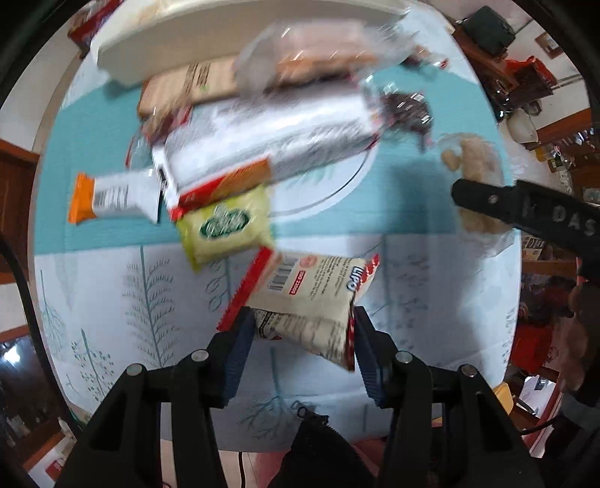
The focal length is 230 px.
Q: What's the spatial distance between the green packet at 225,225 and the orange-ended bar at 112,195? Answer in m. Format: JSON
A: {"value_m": 0.114}
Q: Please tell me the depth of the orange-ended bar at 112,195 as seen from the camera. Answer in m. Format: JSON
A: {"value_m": 0.146}
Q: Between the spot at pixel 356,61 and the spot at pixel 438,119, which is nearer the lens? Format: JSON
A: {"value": "spot at pixel 356,61"}
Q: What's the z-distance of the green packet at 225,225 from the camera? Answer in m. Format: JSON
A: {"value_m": 0.152}
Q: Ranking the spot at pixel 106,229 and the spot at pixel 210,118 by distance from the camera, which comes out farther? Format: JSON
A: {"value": "spot at pixel 106,229"}
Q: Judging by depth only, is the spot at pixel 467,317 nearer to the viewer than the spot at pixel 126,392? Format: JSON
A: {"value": false}
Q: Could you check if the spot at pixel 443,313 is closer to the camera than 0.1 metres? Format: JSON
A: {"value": false}
